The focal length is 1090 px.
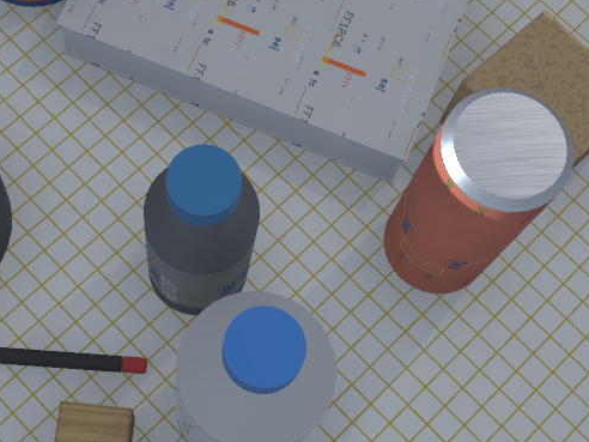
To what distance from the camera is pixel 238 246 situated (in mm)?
456

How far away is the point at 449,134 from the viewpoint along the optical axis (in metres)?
0.43

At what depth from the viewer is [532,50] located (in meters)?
0.54

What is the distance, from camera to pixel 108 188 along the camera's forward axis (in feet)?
1.81

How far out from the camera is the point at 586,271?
56.5 cm

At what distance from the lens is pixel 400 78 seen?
553mm

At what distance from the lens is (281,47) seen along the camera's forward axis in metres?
0.55

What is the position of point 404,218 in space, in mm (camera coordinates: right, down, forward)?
(50, -1, 507)

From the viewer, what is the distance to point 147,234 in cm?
46.1

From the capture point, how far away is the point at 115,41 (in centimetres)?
54.4
